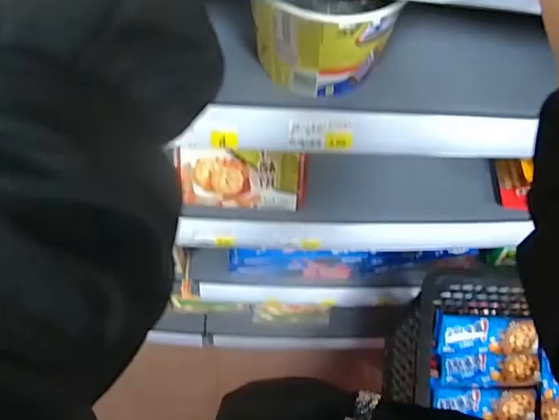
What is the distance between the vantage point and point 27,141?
0.169m

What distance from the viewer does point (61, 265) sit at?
0.168 meters

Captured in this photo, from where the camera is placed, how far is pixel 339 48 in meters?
0.423

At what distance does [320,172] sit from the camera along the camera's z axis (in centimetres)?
68.5
